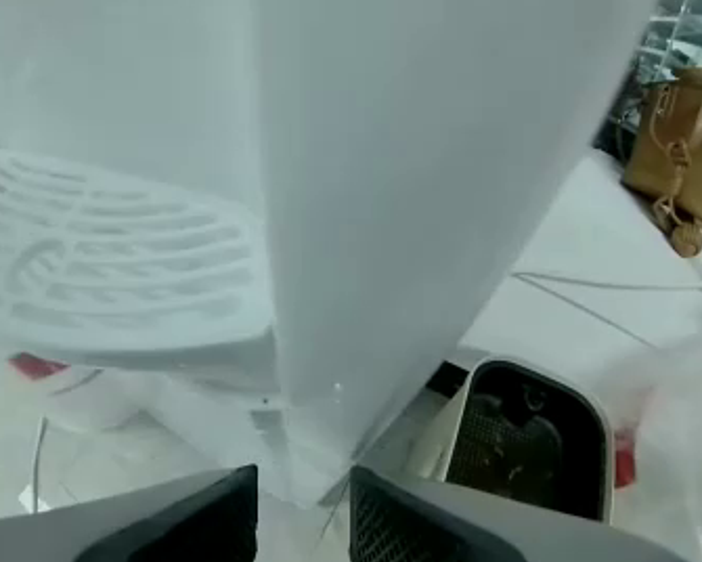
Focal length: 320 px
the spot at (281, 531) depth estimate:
14 in
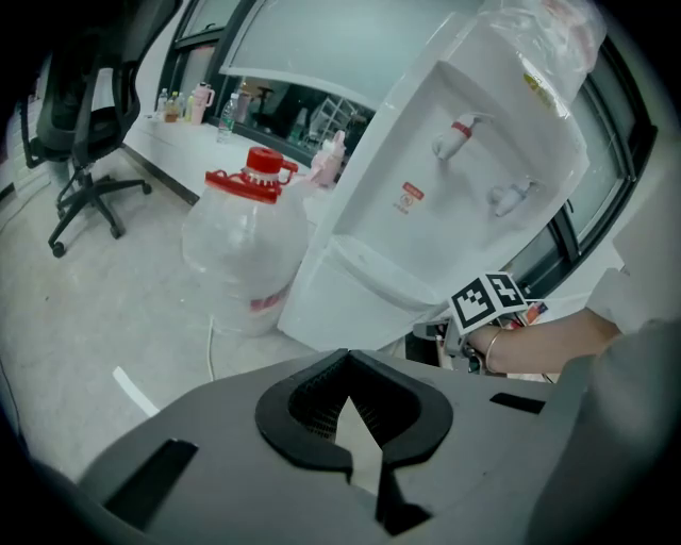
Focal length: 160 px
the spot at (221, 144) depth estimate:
19 in
